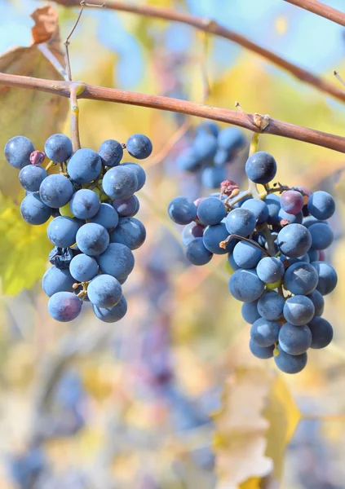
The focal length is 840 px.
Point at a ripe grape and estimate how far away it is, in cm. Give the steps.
Position in the image: (64, 306)
Edges: (47, 306), (81, 306)
Apparent span = 81 - 47 = 34 px
True span ~ 1.4 cm
Distance = focal length * true span / apparent span = 840 * 1.4 / 34 = 34.6 cm
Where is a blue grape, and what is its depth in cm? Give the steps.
Position in the image: (117, 261)
Edges: (103, 253), (131, 270)
Apparent span = sqrt((131 - 103)**2 + (270 - 253)**2) = 33 px
True span ~ 1.4 cm
Distance = focal length * true span / apparent span = 840 * 1.4 / 33 = 35.6 cm
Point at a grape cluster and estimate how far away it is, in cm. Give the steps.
Position in the image: (267, 257)
Edges: (230, 181), (305, 365)
Apparent span = sqrt((305 - 230)**2 + (365 - 181)**2) = 199 px
True span ~ 9.1 cm
Distance = focal length * true span / apparent span = 840 * 9.1 / 199 = 38.4 cm
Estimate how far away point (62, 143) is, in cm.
35.9
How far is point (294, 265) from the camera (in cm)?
37.8
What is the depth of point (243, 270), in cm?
37.9
